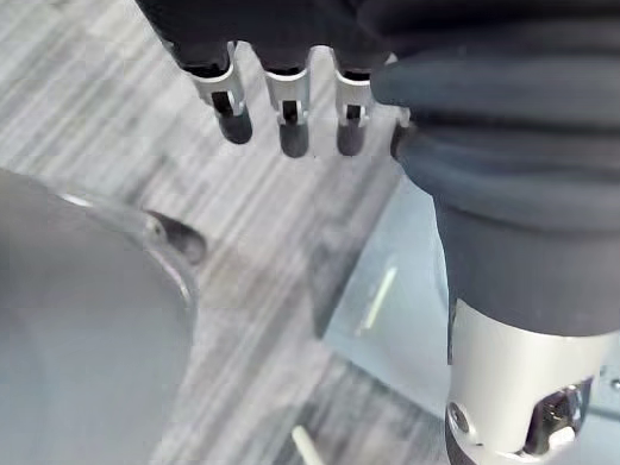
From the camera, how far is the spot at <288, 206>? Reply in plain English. From the viewpoint of this photo, the spot at <288, 206> is 61.3 centimetres away.
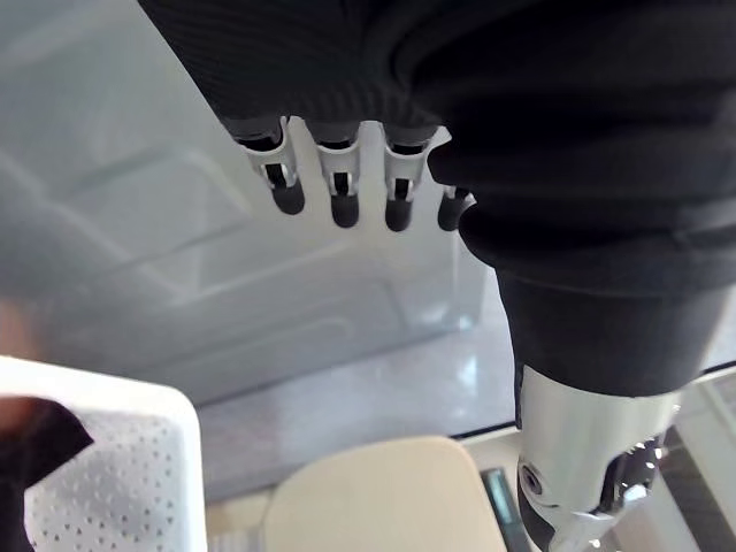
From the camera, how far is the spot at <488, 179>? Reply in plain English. From the viewpoint of this photo, the spot at <488, 179> is 6.2 centimetres away.
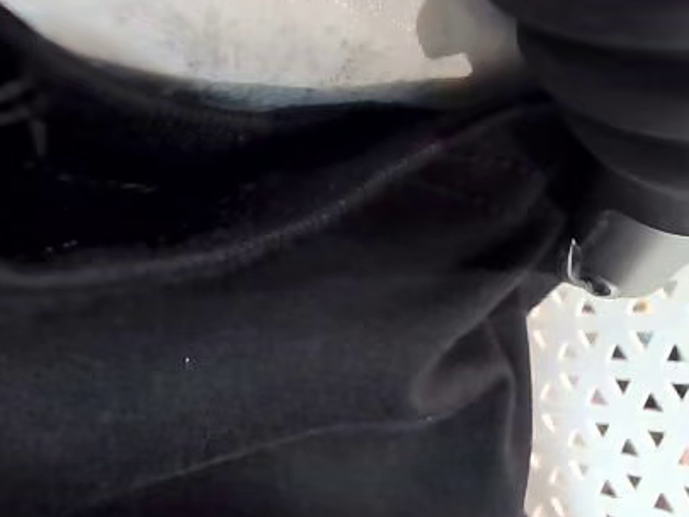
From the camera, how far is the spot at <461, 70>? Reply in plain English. From the viewpoint of this photo, the spot at <461, 70> is 7.0 centimetres away.
